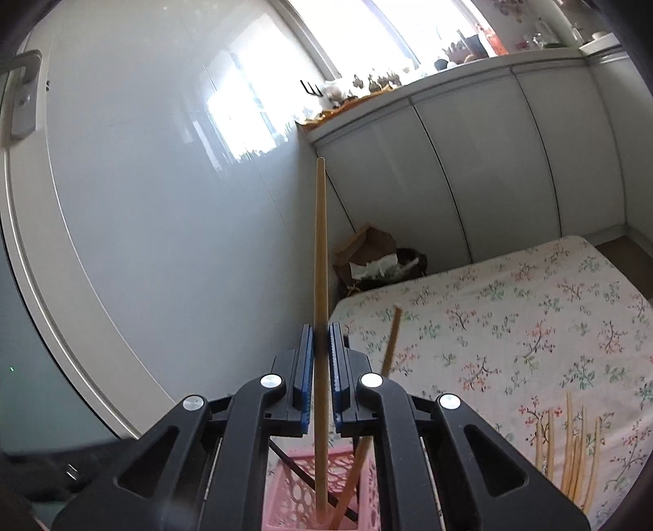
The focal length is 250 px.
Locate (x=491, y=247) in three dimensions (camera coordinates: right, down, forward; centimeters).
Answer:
(60.4, -8.5, 75.0)

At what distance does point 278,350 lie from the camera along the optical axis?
20.80 inches

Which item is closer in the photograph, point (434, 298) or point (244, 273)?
point (434, 298)

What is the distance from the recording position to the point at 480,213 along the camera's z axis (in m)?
0.717

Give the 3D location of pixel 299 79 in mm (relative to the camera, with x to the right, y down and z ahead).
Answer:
(-109, -918, 949)

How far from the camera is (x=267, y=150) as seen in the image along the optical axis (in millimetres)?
647

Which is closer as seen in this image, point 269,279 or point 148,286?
point 148,286

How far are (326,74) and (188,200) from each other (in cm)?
139.8

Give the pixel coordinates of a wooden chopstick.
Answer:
(320, 253)

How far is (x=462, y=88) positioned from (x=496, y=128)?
167mm

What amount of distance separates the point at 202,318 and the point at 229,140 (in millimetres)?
428

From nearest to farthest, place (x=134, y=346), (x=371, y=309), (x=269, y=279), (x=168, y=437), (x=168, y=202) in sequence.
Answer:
(x=168, y=437), (x=134, y=346), (x=168, y=202), (x=371, y=309), (x=269, y=279)

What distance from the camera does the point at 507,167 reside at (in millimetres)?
602

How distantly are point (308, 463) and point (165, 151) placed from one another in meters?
0.540

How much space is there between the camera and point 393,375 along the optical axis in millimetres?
319

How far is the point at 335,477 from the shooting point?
0.158 meters

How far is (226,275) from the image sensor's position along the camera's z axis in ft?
1.533

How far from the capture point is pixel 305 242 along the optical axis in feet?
2.299
